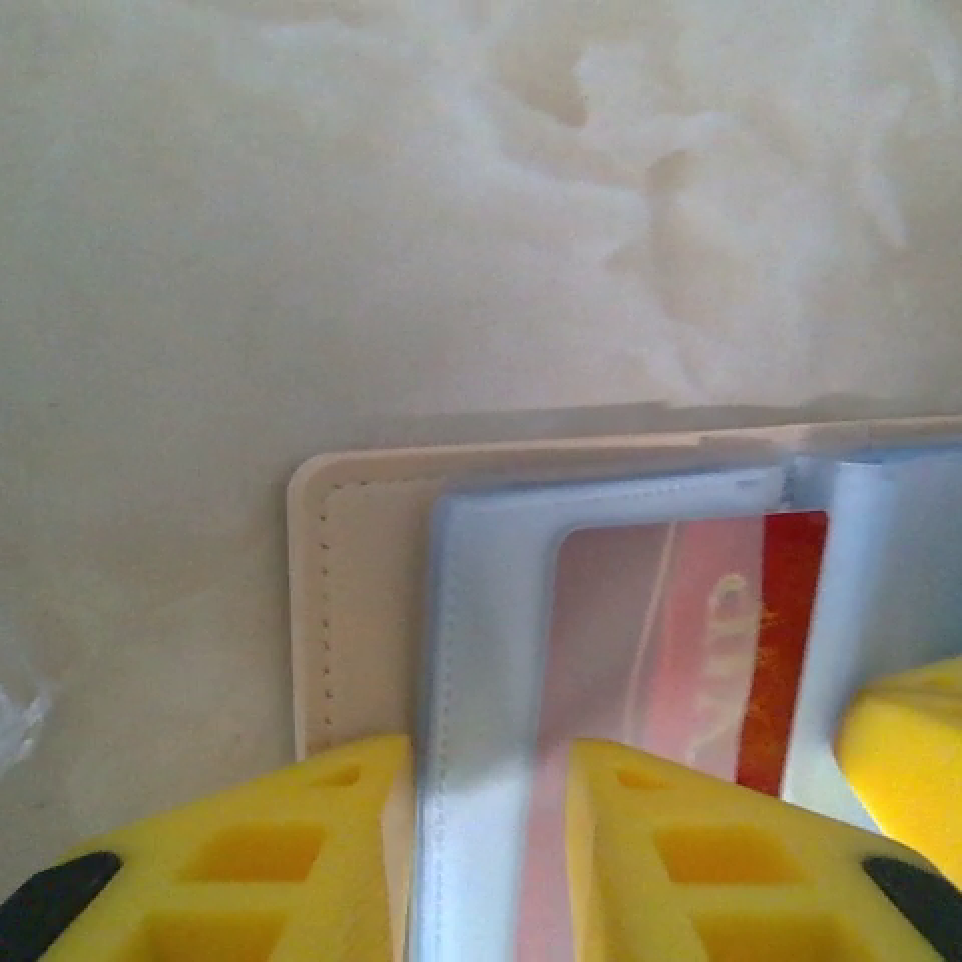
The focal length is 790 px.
Q: From the jaws, how far left or right is the red credit card at [782, 642], in inches? Number only. Use signs: + is right.
A: 1.8
Q: In 3D, how far are the fingertips from the card holder at [351, 604], in inches? Number only.
A: 1.0
Q: How far should the end effector advance along its axis to be level with the red credit card at [782, 642], in inches? Number only.
A: 1.2
